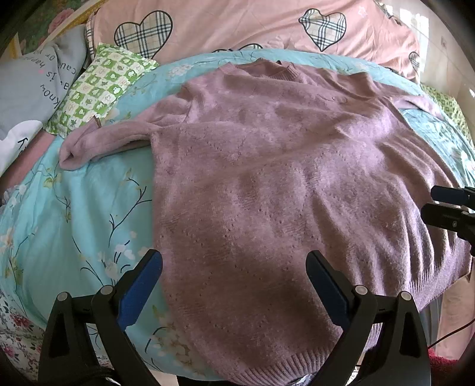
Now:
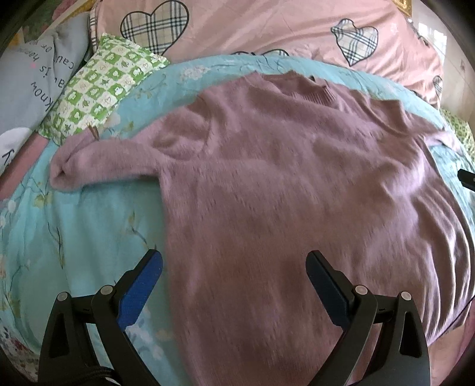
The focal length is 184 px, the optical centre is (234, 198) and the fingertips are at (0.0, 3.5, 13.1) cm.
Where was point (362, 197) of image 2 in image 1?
[318, 138]
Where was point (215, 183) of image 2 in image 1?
[192, 135]
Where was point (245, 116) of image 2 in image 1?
[220, 95]
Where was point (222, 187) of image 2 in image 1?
[197, 137]
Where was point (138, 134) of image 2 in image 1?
[135, 118]
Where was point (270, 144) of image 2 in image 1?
[239, 111]
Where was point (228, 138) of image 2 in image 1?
[205, 111]
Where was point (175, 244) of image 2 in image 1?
[161, 179]
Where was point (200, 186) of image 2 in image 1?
[180, 139]
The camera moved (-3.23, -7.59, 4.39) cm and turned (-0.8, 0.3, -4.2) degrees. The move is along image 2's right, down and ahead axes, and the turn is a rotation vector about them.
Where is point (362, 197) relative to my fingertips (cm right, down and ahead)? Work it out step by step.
Same point in image 1: (318, 138)
Lens distortion: too large to triangulate
Depth ≈ 18.0 cm
Right of the camera ≈ 15.2 cm
Down from the camera ≈ -0.1 cm
From the fingertips = (right, down, depth) − fingertips = (15.2, -0.1, 18.0) − (0.0, 3.5, 13.1) = (15.2, -3.6, 4.9) cm
Would closing now pinch that exact spot? no
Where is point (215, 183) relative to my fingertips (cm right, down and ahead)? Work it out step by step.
Same point in image 1: (192, 135)
Lens distortion: too large to triangulate
Depth ≈ 18.7 cm
Right of the camera = (x − centre x) × depth ÷ focal length = (215 − 234) × 18.7 ÷ 184 = -1.9 cm
Down from the camera = (y − centre y) × depth ÷ focal length = (183 − 198) × 18.7 ÷ 184 = -1.5 cm
From the fingertips = (right, down, depth) − fingertips = (-1.9, -1.5, 18.7) − (0.0, 3.5, 13.1) = (-1.9, -5.0, 5.6) cm
Would closing now pinch that exact spot? no
